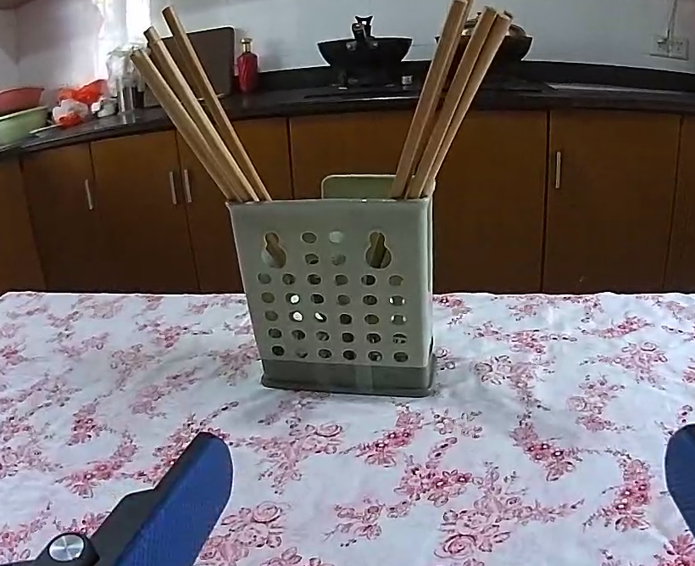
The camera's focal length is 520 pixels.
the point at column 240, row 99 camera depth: 174 cm
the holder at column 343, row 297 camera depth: 35 cm
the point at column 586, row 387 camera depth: 35 cm
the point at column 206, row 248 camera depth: 171 cm
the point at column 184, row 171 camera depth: 162 cm
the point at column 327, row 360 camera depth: 37 cm
